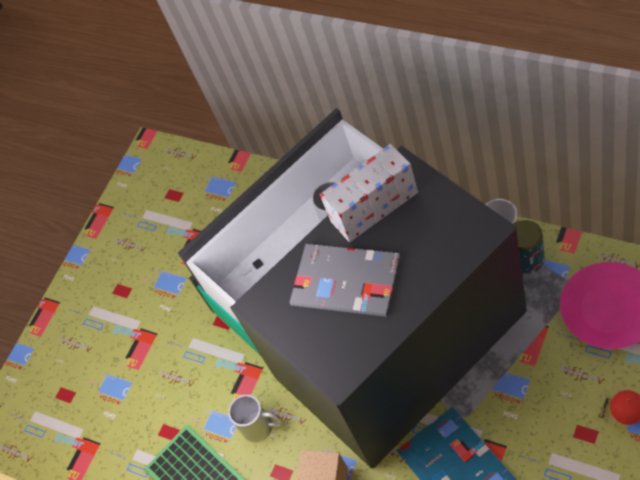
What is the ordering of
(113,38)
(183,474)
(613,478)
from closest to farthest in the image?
(613,478), (183,474), (113,38)

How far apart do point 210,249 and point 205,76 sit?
36.07 inches

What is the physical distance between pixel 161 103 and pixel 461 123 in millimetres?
1395

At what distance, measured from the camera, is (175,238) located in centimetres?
256.9

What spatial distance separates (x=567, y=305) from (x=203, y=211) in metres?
0.90

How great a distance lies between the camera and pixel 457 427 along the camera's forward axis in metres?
2.16

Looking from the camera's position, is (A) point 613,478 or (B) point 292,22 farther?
(B) point 292,22

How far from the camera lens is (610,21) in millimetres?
3449

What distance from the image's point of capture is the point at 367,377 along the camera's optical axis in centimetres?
189.7

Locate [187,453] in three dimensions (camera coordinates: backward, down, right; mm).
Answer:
(-2257, 450, -279)

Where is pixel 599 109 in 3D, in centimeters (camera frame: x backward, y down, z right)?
(-237.8, -29.0, 62.1)

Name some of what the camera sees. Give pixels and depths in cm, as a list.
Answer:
- plate (603, 305): 223.3 cm
- box (369, 192): 197.3 cm

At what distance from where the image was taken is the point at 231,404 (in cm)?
220.4

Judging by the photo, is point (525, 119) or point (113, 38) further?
point (113, 38)

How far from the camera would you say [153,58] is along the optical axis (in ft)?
12.52

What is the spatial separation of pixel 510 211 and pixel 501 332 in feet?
0.90

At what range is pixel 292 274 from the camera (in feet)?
6.69

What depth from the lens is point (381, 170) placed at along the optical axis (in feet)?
6.54
